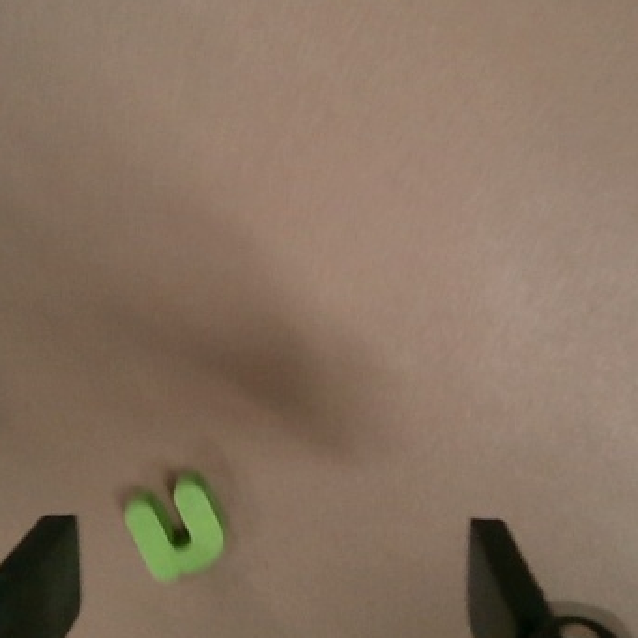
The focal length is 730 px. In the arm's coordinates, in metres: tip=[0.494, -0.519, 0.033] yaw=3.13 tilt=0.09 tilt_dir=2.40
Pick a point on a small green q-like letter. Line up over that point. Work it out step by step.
Small green q-like letter: at (173, 552)
Spot straight below the gripper: (272, 494)
Offset right in the image ≈ -0.027 m
Offset up in the image ≈ -0.012 m
Image right, in the arm's axes = (cos(yaw), sin(yaw)) = (cos(3.13), sin(3.13)) = (-1.000, 0.012)
Image up, in the arm's axes = (-sin(yaw), cos(yaw)) = (-0.012, -1.000)
Move = offset right × image right + offset up × image up = -0.027 × (-1.000, 0.012) + (-0.012) × (-0.012, -1.000) = (0.027, 0.012) m
Target = tip + move = (0.494, -0.519) + (0.027, 0.012) = (0.521, -0.507) m
Distance to move = √(0.027² + 0.012²) = 0.030 m
Lined up before moving (within 0.02 m)? 0.030 ≥ 0.02, so no
